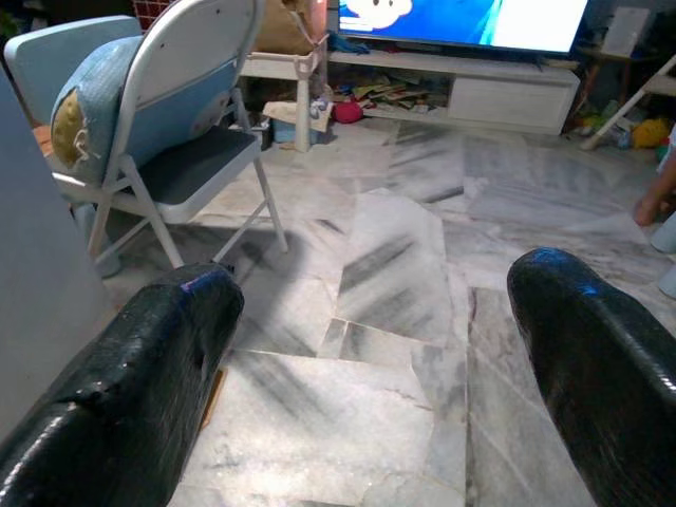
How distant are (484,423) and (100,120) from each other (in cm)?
94.9

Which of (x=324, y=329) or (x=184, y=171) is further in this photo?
(x=324, y=329)

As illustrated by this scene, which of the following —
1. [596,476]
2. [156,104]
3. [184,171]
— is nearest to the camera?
[596,476]

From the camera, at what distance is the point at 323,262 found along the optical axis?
4.256 feet

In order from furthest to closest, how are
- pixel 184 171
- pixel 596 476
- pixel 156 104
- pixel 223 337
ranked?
1. pixel 184 171
2. pixel 156 104
3. pixel 223 337
4. pixel 596 476

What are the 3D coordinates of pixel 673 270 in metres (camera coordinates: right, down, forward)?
(1.027, 0.071, 1.298)

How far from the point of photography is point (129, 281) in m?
1.18

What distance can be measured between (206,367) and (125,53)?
0.75 meters

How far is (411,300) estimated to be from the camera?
1197mm

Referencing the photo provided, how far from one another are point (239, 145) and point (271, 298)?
418mm

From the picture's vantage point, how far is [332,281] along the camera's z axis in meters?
1.24

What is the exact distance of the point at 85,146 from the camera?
68.1 centimetres

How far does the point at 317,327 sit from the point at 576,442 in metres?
1.04

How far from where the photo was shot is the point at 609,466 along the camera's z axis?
0.221 feet

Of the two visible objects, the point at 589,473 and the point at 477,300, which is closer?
the point at 589,473

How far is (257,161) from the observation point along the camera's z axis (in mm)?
1154

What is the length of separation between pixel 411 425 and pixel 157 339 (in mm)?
940

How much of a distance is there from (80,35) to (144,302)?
44.06 inches

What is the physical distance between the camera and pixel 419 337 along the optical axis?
1.10 meters

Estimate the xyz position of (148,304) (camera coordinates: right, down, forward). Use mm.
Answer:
(-31, 9, 69)

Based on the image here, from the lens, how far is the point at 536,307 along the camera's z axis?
87mm

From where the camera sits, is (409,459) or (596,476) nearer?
(596,476)

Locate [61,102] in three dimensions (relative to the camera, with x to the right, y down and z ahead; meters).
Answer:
(-0.432, -0.225, 0.654)
